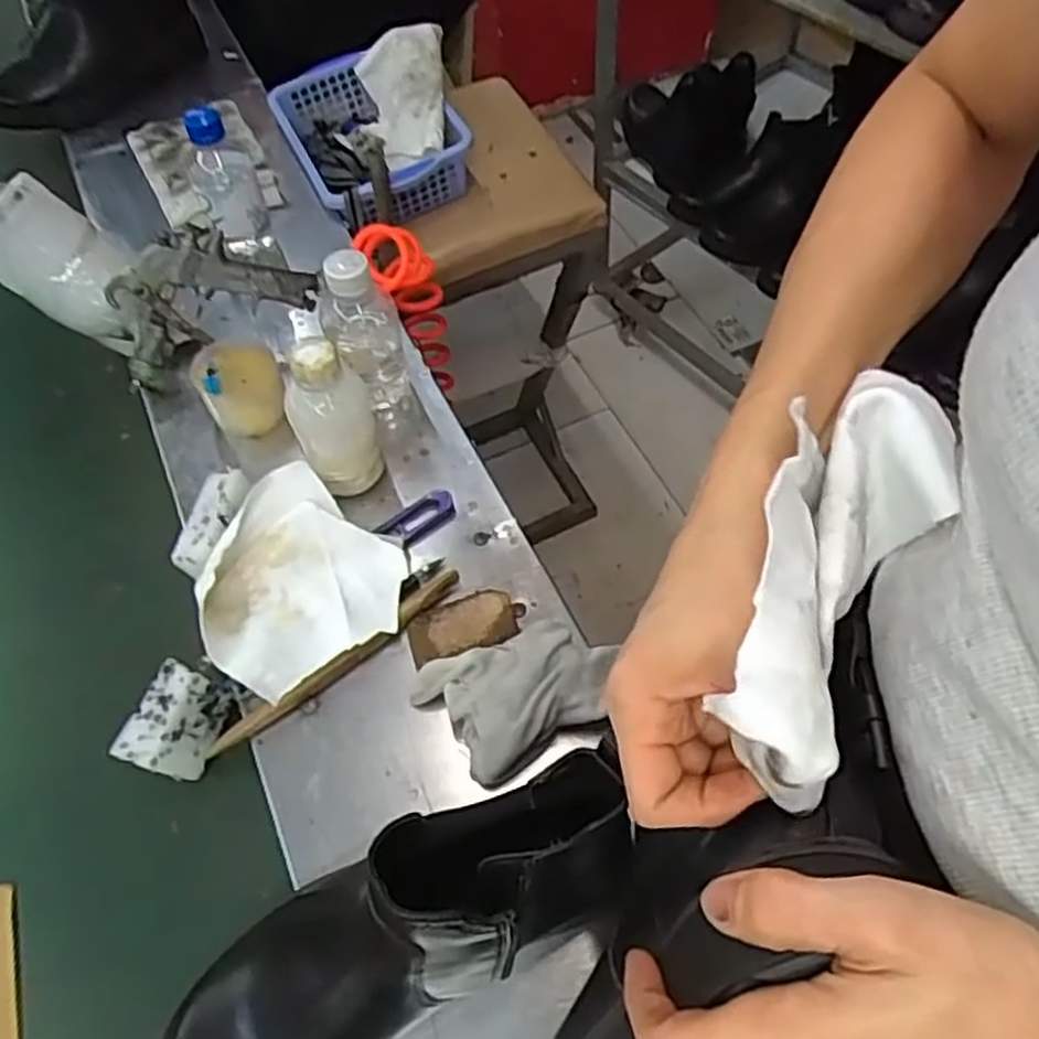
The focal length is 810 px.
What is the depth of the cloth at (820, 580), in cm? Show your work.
Opposite edges: (897, 375), (773, 801)
Real size ≈ 15.3 cm
Size in pixels = √((897 − 773)² + (801 − 375)²) = 444 px
Depth = focal length × real size / size in pixels = 810 × 15.3 / 444 = 27.9 cm
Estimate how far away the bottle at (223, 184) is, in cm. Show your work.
Opposite edges: (190, 109), (258, 261)
Real size ≈ 15.2 cm
Size in pixels = √((258 − 190)² + (261 − 109)²) = 167 px
Depth = focal length × real size / size in pixels = 810 × 15.2 / 167 = 73.7 cm
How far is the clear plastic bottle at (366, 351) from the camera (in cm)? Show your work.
Opposite edges: (323, 260), (416, 417)
Real size ≈ 14.4 cm
Size in pixels = √((416 − 323)² + (417 − 260)²) = 182 px
Depth = focal length × real size / size in pixels = 810 × 14.4 / 182 = 64.1 cm
